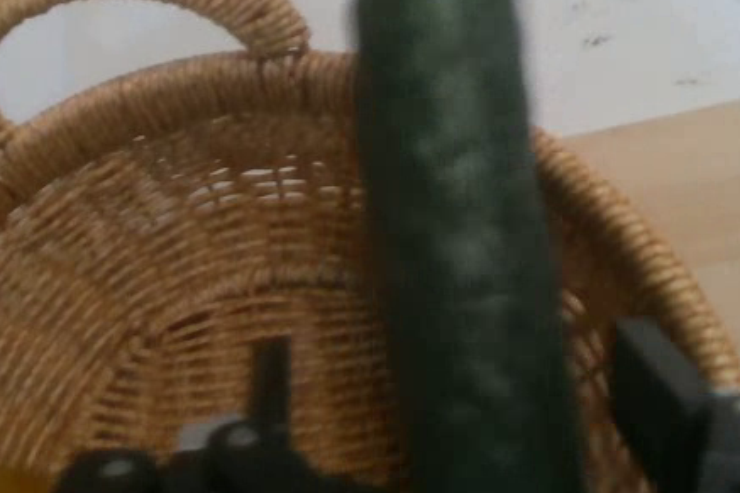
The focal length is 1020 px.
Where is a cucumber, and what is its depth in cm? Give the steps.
Position in the image: (454, 205)
Endpoints: (366, 186), (534, 162)
Size in pixels = √((534 − 366)² + (186 − 162)²) = 170 px
True size ≈ 4.0 cm
Depth = focal length × true size ÷ size in pixels = 1020 × 4.0 ÷ 170 = 24.0 cm
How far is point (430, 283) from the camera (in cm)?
23.2
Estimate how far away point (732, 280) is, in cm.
28.2
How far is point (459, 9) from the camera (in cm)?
23.9
